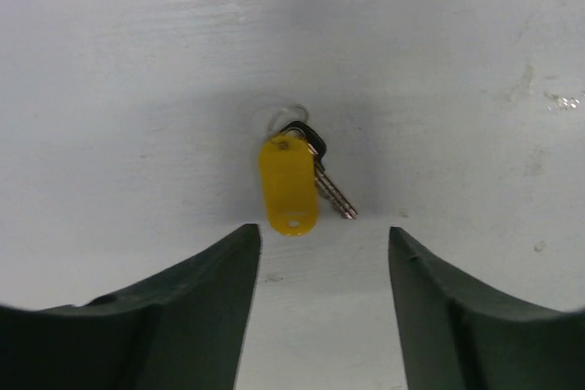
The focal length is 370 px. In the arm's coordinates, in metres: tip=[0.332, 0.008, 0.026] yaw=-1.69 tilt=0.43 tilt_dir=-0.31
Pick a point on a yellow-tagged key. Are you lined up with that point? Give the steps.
Yellow-tagged key: pixel (286, 156)
Where the gripper would land: (321, 210)
Offset right in the image ≈ -0.014 m
Offset up in the image ≈ 0.030 m
Image right, in the arm's axes = (cos(yaw), sin(yaw)) = (cos(-1.69), sin(-1.69)) = (-0.119, -0.993)
Image up, in the arm's axes = (-sin(yaw), cos(yaw)) = (0.993, -0.119)
Move = offset right × image right + offset up × image up = -0.014 × (-0.119, -0.993) + 0.030 × (0.993, -0.119) = (0.031, 0.010) m
Target = tip + move = (0.332, 0.008) + (0.031, 0.010) = (0.363, 0.018) m
Distance to move = √(0.031² + 0.010²) = 0.033 m
Lined up (within 0.02 m)? 0.033 ≥ 0.02, so no
